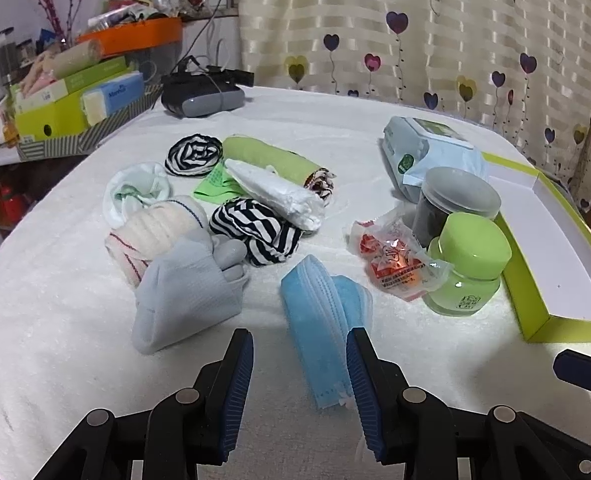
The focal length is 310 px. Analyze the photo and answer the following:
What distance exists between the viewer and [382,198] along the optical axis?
308 mm

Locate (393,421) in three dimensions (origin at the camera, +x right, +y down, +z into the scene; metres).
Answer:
(0.026, 0.048, 0.068)

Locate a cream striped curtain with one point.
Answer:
(473, 19)

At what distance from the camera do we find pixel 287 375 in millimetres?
163

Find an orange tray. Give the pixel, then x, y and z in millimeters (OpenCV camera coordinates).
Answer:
(134, 32), at (-406, -533, 567)

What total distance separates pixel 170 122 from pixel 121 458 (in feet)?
1.677

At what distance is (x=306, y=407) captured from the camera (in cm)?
14.9

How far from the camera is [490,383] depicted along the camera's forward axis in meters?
0.155

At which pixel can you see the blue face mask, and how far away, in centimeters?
(323, 319), 15.8 centimeters

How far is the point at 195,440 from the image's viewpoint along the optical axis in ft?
0.210

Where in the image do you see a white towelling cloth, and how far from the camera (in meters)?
[49, 319], 0.174 meters

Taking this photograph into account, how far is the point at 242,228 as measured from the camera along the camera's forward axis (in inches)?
8.36

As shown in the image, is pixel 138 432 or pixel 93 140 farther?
pixel 93 140

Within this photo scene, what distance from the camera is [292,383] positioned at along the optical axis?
160mm

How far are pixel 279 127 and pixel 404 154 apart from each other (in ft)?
0.675

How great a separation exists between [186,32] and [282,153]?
779 mm

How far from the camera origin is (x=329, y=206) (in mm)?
293

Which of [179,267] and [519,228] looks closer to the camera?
[179,267]

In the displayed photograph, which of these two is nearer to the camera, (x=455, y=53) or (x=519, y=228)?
(x=519, y=228)

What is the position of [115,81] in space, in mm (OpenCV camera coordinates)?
(-352, -317, 472)

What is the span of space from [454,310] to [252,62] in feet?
2.254

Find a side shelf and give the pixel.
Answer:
(0, 161)
